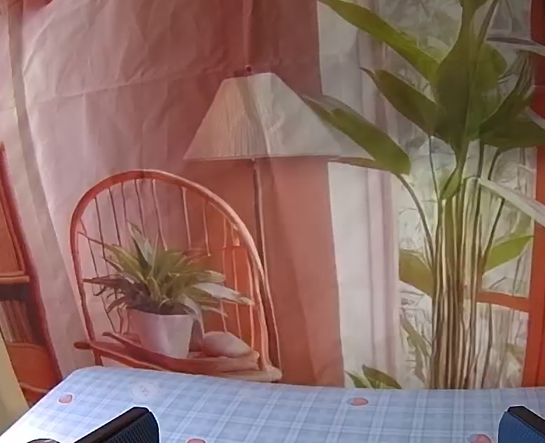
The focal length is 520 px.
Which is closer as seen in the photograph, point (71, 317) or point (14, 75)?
point (14, 75)

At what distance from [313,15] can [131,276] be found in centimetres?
55.8

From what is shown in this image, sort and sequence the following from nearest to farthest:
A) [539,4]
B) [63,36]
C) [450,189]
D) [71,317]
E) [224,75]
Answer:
[539,4]
[450,189]
[224,75]
[63,36]
[71,317]

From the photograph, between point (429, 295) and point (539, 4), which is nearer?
point (539, 4)

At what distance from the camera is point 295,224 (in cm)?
79.1

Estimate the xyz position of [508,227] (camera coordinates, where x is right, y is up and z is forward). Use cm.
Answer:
(32.2, -0.3, 66.7)

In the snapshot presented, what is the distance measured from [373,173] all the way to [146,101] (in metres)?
0.390

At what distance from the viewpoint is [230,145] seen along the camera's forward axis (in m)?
0.796

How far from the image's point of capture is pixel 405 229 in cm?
72.8

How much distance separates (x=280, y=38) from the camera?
28.44 inches

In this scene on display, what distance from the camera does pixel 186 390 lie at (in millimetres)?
784

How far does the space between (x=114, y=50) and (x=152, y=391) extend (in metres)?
0.569

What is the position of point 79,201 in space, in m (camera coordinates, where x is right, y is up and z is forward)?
(-0.368, 0.045, 0.953)

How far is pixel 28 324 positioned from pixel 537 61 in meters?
1.153

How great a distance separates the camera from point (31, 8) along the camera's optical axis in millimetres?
888

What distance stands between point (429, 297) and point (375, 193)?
0.174 metres

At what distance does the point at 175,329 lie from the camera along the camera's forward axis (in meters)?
0.936

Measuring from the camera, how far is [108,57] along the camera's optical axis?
2.770ft

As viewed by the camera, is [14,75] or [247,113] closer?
[247,113]

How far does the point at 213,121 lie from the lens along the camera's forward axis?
0.796m

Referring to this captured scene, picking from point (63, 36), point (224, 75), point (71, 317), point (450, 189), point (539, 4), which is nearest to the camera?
point (539, 4)

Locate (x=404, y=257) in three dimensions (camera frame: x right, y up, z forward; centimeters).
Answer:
(19.0, -5.1, 74.0)

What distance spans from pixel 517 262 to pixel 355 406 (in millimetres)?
303
